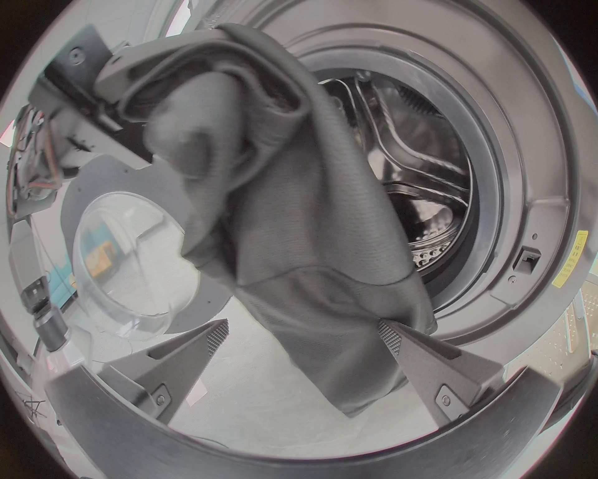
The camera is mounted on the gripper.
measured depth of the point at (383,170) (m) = 0.333
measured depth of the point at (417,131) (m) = 0.254
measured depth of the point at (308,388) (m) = 0.333
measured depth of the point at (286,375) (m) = 0.373
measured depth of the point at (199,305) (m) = 0.317
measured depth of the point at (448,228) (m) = 0.318
